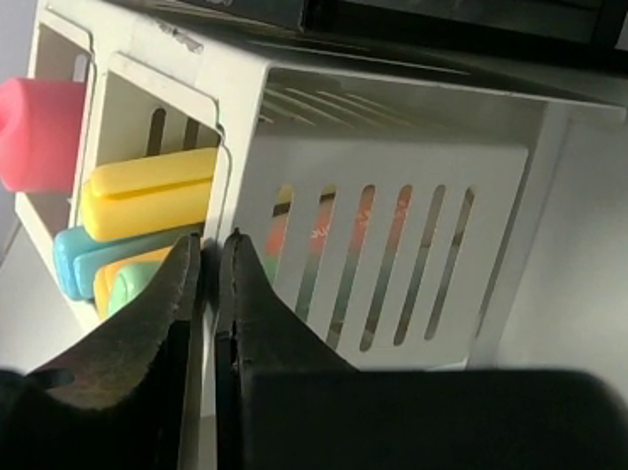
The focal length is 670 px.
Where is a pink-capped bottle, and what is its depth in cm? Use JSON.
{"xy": [24, 129], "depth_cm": 22.1}
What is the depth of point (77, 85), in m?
0.240
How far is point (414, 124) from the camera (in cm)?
18.0
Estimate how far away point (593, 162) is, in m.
0.208
